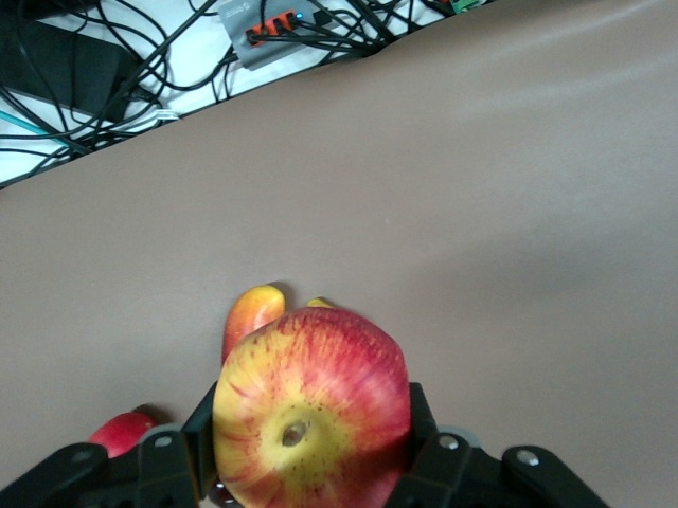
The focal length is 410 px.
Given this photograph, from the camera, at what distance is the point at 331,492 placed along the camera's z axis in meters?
0.119

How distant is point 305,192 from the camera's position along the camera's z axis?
458 millimetres

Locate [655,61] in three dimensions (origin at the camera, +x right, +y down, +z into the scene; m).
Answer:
(0.327, -0.206, 0.426)

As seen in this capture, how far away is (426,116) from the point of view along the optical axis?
0.447 metres

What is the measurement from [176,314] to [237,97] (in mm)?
259

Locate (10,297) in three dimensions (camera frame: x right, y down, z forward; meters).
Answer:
(-0.400, 0.047, 0.489)

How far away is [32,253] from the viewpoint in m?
0.488

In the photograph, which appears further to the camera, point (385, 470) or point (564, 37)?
point (564, 37)

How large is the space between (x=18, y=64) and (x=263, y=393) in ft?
1.809

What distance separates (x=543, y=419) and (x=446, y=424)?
10.2 cm

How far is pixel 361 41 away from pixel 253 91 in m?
0.134

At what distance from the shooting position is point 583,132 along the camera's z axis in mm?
432

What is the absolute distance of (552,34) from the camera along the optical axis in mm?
436

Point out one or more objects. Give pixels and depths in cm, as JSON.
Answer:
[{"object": "apple", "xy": [311, 418], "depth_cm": 12.0}]

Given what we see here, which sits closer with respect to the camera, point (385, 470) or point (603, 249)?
point (385, 470)

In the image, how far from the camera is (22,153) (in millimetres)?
501

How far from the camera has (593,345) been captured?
0.428 m

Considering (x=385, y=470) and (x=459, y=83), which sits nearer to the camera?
(x=385, y=470)
